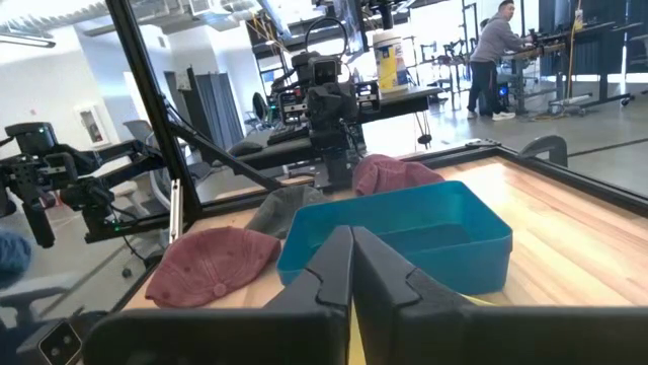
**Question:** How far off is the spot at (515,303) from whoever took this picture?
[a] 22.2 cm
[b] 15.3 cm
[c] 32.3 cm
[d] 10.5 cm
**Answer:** [c]

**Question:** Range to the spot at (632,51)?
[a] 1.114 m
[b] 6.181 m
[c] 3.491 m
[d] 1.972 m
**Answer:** [c]

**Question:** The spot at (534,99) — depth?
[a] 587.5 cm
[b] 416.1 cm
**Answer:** [b]

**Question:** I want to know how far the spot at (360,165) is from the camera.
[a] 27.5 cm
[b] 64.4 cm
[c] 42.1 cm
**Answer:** [b]

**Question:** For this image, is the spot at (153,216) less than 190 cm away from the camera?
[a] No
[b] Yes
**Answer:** [b]

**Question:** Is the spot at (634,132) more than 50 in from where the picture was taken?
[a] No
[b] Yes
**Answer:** [b]

